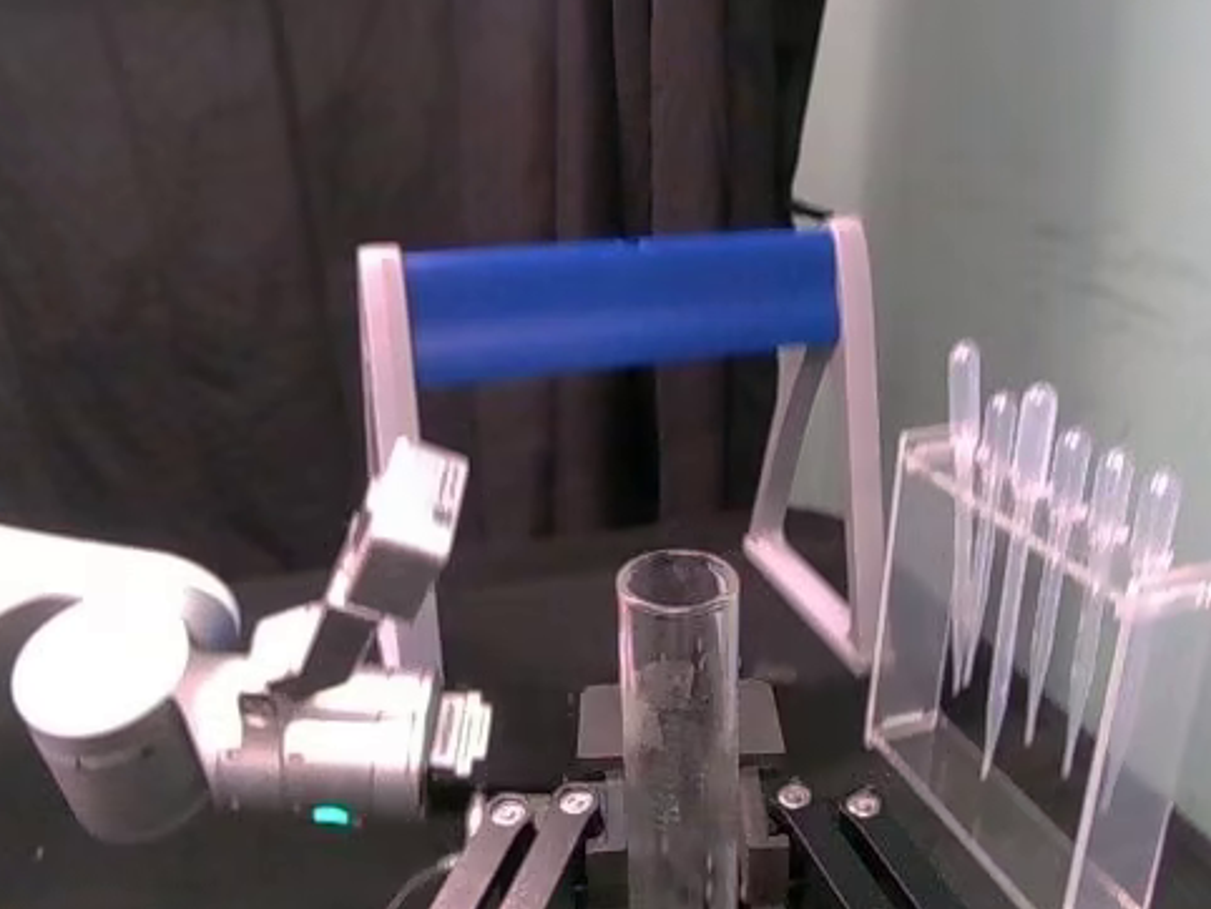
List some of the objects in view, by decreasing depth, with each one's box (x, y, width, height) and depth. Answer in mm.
clear plastic pipette: [947, 342, 35, 349], 468 mm
clear plastic pipette: [960, 392, 58, 294], 457 mm
clear plastic pipette: [982, 382, 76, 396], 432 mm
clear plastic pipette: [1025, 427, 68, 316], 415 mm
clear plastic pipette: [1063, 447, 70, 329], 391 mm
clear plastic pipette: [1103, 470, 78, 336], 374 mm

